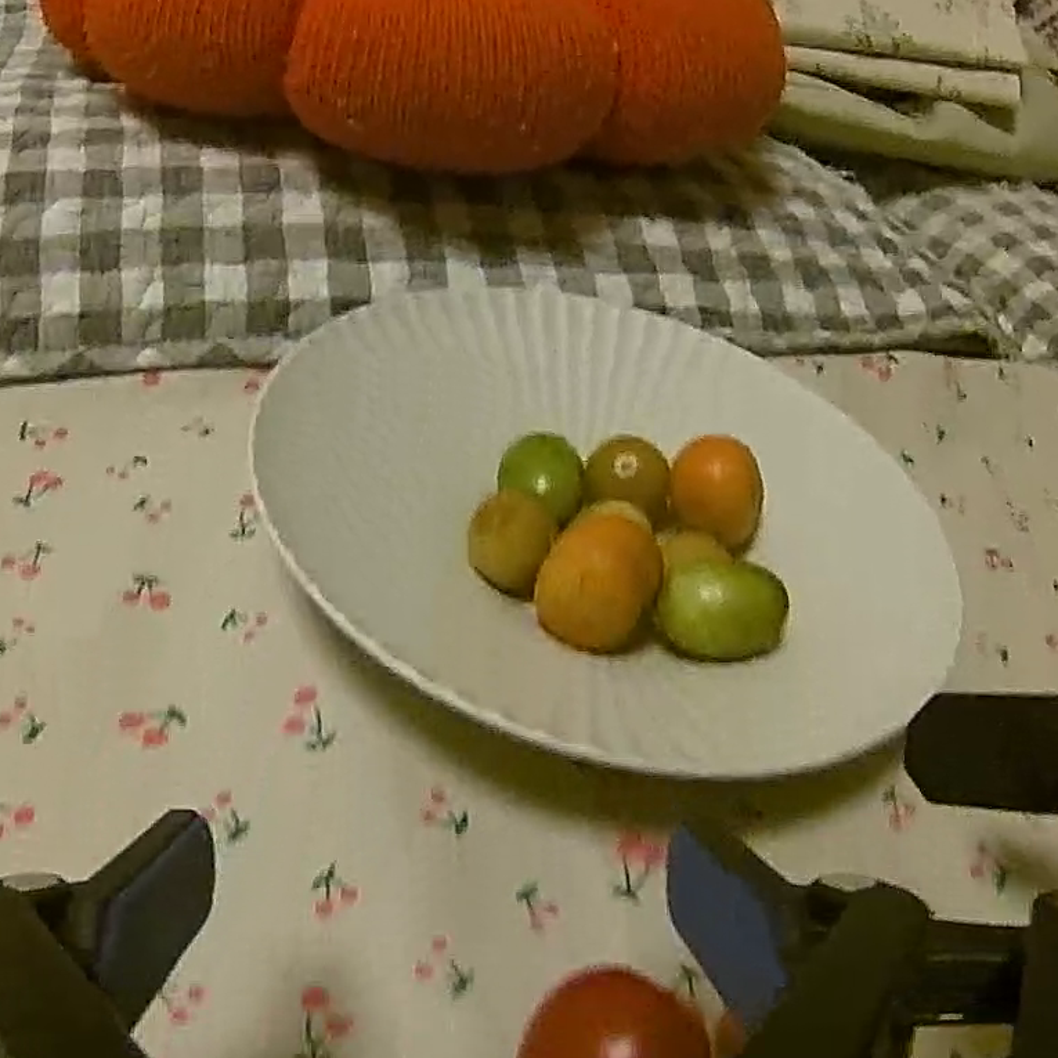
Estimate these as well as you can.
Move the small orange at (x=712, y=475), not the camera: which way, horizontally, gets it centred in the image?
=> left
Down or up: in the picture, where is the red tomato at (x=611, y=1042) compared with the yellow-green fruit at (x=512, y=530)?
=> down
Could you work out how the red tomato at (x=611, y=1042) must move to reach the small orange at (x=712, y=475), in terms of the camera's left/right, up/down and forward/back?
=> 2 inches right, 5 inches up, 5 inches forward
Moving the red tomato at (x=611, y=1042) horizontally to reach the white plate at (x=389, y=418): right or left?
=> left
